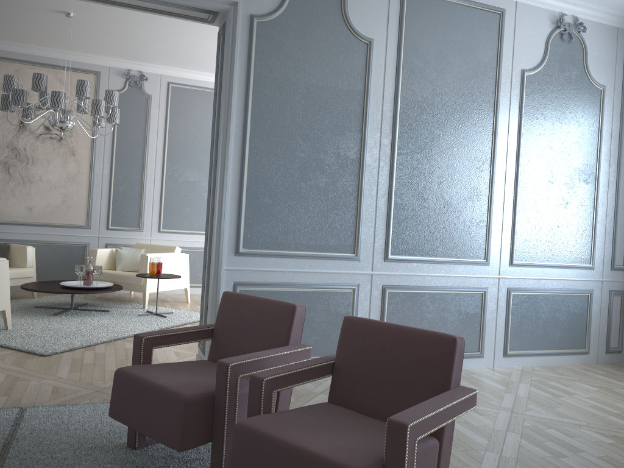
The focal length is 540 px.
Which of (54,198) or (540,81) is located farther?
(54,198)

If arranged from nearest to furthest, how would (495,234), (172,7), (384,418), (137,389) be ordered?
(384,418) → (137,389) → (172,7) → (495,234)

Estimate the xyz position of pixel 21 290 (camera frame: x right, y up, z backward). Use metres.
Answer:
(-3.27, -0.74, -6.07)

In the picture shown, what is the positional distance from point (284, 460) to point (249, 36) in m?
2.51

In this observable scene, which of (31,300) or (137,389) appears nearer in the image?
(137,389)

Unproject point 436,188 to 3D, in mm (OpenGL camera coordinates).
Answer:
(855, 247, -3706)

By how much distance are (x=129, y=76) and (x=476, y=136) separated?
4370 millimetres

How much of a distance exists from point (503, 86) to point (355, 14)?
1.23 metres

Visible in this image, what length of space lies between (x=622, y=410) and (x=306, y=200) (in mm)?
2204

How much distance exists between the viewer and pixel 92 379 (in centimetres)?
306

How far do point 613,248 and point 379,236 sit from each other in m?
2.09

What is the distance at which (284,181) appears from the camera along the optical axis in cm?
332

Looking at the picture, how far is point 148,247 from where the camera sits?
6.12 meters

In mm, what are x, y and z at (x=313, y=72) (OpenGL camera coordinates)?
(10, 947, -3372)

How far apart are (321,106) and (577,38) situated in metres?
2.21

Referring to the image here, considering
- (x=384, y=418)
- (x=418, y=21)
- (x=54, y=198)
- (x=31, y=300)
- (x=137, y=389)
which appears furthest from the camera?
(x=54, y=198)

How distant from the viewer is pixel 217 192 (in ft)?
10.5

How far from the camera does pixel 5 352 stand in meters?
3.50

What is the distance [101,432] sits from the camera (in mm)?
2306

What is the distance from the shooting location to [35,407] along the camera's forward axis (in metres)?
2.54

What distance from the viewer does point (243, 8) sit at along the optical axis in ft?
10.5

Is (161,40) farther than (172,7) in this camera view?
Yes

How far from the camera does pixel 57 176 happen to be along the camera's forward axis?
6.18m
